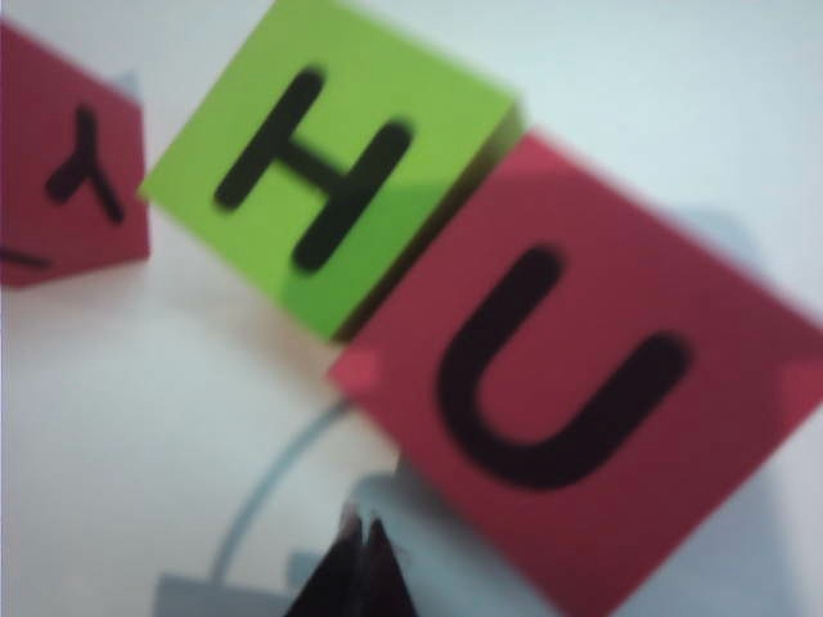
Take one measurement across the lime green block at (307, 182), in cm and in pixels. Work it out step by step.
Real size ≈ 4.7 cm
Opposite edges: (239, 269), (417, 44)
Apparent size = √((417 − 239)² + (269 − 44)²) = 287 px
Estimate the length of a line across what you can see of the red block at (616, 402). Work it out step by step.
Real size ≈ 4.9 cm
Opposite edges: (436, 241), (723, 499)
Apparent size = √((723 − 436)² + (499 − 241)²) = 386 px
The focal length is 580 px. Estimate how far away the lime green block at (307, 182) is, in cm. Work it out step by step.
Depth = focal length × real size / apparent size = 580 × 4.7 / 287 = 9.5 cm
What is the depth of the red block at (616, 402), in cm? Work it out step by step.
Depth = focal length × real size / apparent size = 580 × 4.9 / 386 = 7.4 cm
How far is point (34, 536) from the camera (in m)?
0.16
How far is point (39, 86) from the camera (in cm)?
14.2
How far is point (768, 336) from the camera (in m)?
0.07
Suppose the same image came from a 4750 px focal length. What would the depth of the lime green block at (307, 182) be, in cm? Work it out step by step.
Depth = focal length × real size / apparent size = 4750 × 4.7 / 287 = 77.8 cm
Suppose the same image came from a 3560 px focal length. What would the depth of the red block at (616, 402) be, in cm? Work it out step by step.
Depth = focal length × real size / apparent size = 3560 × 4.9 / 386 = 45.2 cm
